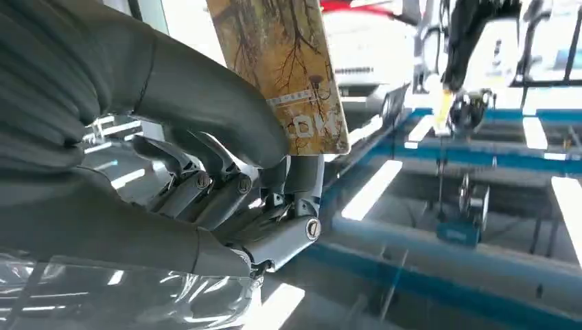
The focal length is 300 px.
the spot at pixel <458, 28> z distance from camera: 1.6m.
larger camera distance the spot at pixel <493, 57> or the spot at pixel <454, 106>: The spot at pixel <454, 106>.
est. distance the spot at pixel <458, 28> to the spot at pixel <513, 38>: 0.3m.
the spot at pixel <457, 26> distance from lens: 1.6m.
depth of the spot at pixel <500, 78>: 1.6m.
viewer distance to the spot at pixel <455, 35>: 1.6m.
